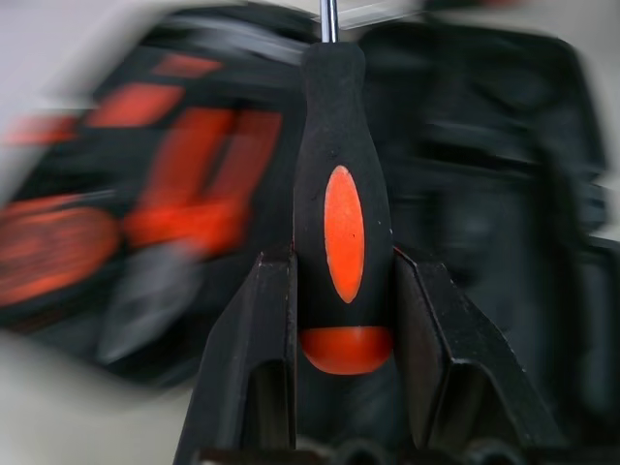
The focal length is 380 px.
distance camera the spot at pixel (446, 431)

around 6 centimeters

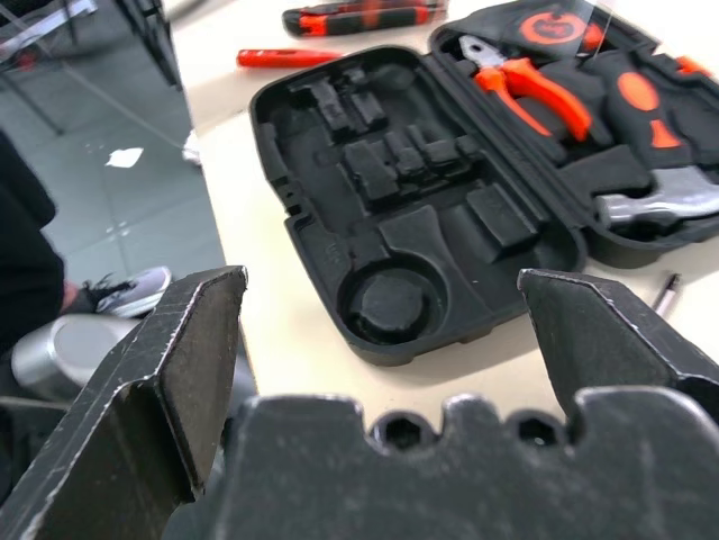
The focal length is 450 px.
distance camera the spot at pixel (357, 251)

around 26 centimeters

